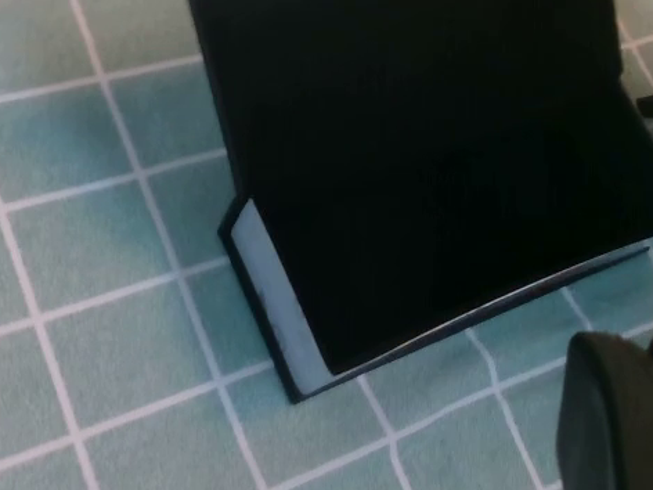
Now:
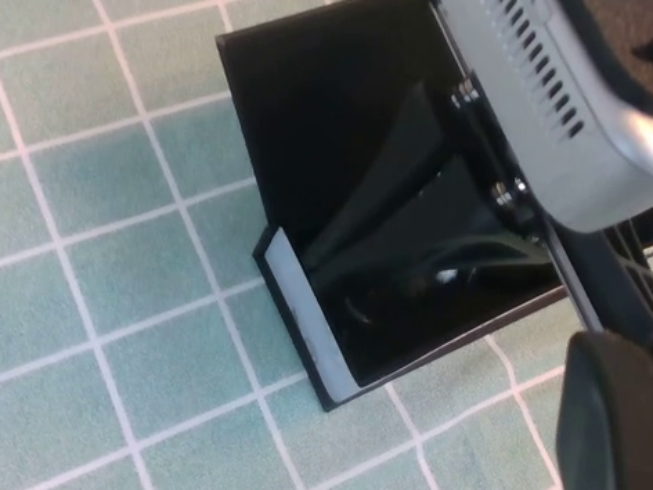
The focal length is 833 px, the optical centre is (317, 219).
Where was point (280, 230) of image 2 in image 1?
[249, 203]
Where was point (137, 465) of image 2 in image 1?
[80, 456]
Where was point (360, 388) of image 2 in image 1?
[331, 379]
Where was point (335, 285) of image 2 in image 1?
[309, 267]
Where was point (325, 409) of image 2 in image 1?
[292, 401]
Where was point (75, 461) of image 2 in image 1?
[8, 451]
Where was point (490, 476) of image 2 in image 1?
[468, 479]
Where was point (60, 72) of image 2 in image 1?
[10, 24]
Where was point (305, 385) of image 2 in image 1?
[270, 375]
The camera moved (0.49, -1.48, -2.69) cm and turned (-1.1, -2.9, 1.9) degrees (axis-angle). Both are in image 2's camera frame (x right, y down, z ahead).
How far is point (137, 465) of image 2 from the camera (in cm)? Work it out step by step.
In image 1: (80, 456)
Lens distortion: small
Without the rotation = (80, 456) rotated by (1.1, 2.9, -1.9) degrees = (134, 443)
Parallax in y = 443 - 465 = -22 px
Pixels from centre = 443 - 219 = 224 px
Depth = (focal length * move down - pixels from centre * move ahead) / parallax = (833 * (-1.48) - 224 * (-2.69)) / (-22) = (-1232.84 - (-602.56)) / (-22) = -630.28 / (-22) = 28.6 cm
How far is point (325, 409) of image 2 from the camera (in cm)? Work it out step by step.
In image 1: (292, 401)
Lens distortion: small
Without the rotation = (292, 401) rotated by (1.1, 2.9, -1.9) degrees = (340, 384)
Parallax in y = 384 - 409 = -25 px
Pixels from centre = 384 - 219 = 165 px
Depth = (focal length * move down - pixels from centre * move ahead) / parallax = (833 * (-1.48) - 165 * (-2.69)) / (-25) = (-1232.84 - (-443.85)) / (-25) = -788.99 / (-25) = 31.6 cm
